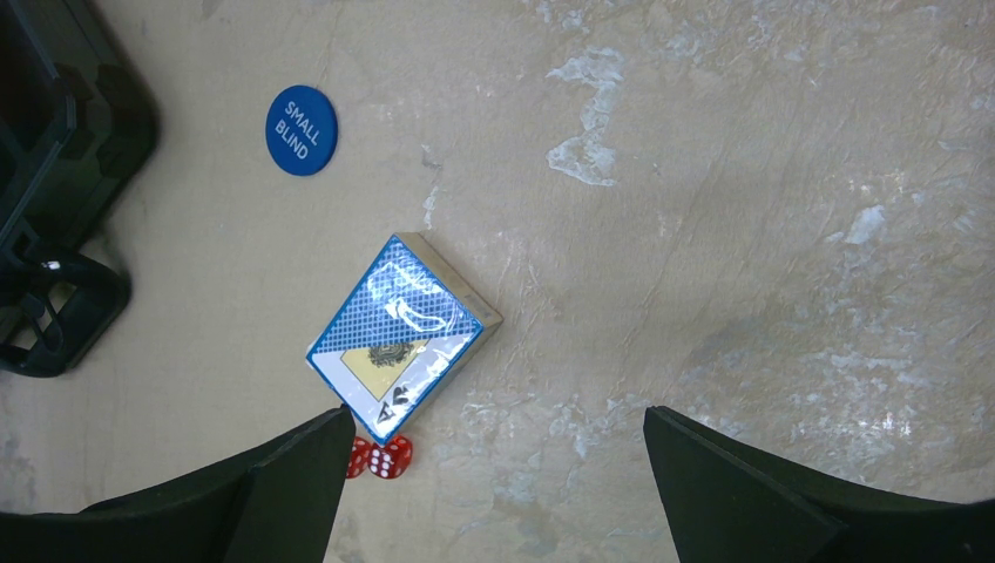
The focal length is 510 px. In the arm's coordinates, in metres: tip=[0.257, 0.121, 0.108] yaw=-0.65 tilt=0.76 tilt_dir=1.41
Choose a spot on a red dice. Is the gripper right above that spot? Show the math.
Red dice: at (388, 462)
Going straight down, the gripper lands at: (585, 348)
Error right in the picture ≈ -0.101 m
Error up in the picture ≈ -0.065 m
Picture right, in the arm's axes = (cos(yaw), sin(yaw)) = (cos(-0.65), sin(-0.65)) = (0.796, -0.605)
Picture up, in the arm's axes = (-sin(yaw), cos(yaw)) = (0.605, 0.796)
Move = error right * picture right + error up * picture up = -0.101 * (0.796, -0.605) + (-0.065) * (0.605, 0.796) = (-0.120, 0.009) m
New position = tip + move = (0.257, 0.121) + (-0.120, 0.009) = (0.137, 0.130) m
Length of the move = sqrt((-0.120)^2 + 0.009^2) = 0.120 m
Lined up (within 0.02 m)? 0.120 >= 0.02, so no
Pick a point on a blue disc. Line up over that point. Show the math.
Blue disc: at (302, 123)
Going straight down, the gripper lands at: (585, 348)
Error right in the picture ≈ -0.156 m
Error up in the picture ≈ 0.115 m
Picture right, in the arm's axes = (cos(yaw), sin(yaw)) = (cos(-0.65), sin(-0.65)) = (0.796, -0.605)
Picture up, in the arm's axes = (-sin(yaw), cos(yaw)) = (0.605, 0.796)
Move = error right * picture right + error up * picture up = -0.156 * (0.796, -0.605) + 0.115 * (0.605, 0.796) = (-0.055, 0.186) m
New position = tip + move = (0.257, 0.121) + (-0.055, 0.186) = (0.202, 0.307) m
Length of the move = sqrt((-0.055)^2 + 0.186^2) = 0.194 m
Lined up to begin with (within 0.02 m)? 0.194 >= 0.02, so no
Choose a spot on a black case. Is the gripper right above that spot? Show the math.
Black case: at (78, 114)
Going straight down, the gripper lands at: (585, 348)
Error right in the picture ≈ -0.269 m
Error up in the picture ≈ 0.121 m
Picture right, in the arm's axes = (cos(yaw), sin(yaw)) = (cos(-0.65), sin(-0.65)) = (0.796, -0.605)
Picture up, in the arm's axes = (-sin(yaw), cos(yaw)) = (0.605, 0.796)
Move = error right * picture right + error up * picture up = -0.269 * (0.796, -0.605) + 0.121 * (0.605, 0.796) = (-0.141, 0.259) m
New position = tip + move = (0.257, 0.121) + (-0.141, 0.259) = (0.116, 0.380) m
Length of the move = sqrt((-0.141)^2 + 0.259^2) = 0.295 m
Lined up (within 0.02 m)? 0.295 >= 0.02, so no
